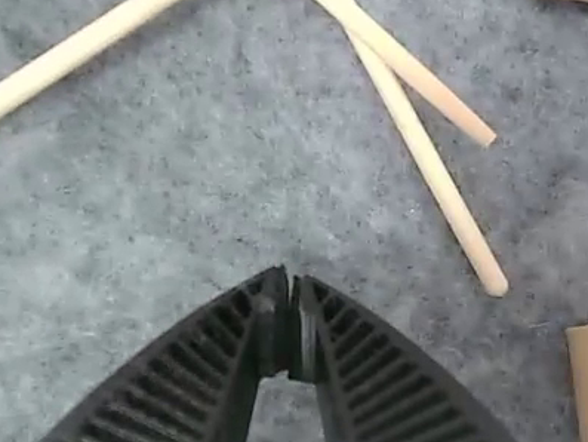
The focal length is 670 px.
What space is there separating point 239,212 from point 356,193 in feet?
0.093

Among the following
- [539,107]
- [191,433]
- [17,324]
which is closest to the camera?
[191,433]

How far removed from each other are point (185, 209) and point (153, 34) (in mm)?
41

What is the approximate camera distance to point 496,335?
160 mm

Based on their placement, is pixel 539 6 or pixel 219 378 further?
pixel 539 6

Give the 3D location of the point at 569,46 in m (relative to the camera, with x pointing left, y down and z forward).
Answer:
(-0.075, -0.047, 0.175)

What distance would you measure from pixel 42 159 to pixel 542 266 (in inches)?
4.69

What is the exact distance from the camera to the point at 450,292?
0.521 feet

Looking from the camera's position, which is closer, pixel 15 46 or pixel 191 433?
pixel 191 433

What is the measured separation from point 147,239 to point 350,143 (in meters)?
0.052

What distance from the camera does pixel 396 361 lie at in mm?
105

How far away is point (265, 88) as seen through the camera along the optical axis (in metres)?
0.156

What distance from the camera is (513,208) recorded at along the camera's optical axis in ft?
0.544

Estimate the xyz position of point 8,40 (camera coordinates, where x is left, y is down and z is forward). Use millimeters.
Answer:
(60, -38, 144)

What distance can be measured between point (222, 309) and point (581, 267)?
9.9 centimetres

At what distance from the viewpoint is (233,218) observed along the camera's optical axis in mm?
151

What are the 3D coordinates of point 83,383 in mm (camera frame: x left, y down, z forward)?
(42, 32, 140)

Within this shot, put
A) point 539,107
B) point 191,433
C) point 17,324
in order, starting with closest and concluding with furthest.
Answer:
point 191,433
point 17,324
point 539,107

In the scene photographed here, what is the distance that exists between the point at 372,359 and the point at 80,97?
8.5 centimetres

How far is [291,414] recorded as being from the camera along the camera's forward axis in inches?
5.78

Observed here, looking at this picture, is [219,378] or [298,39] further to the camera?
[298,39]

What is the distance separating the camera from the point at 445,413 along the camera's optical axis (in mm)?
93

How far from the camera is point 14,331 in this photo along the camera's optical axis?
5.44 inches
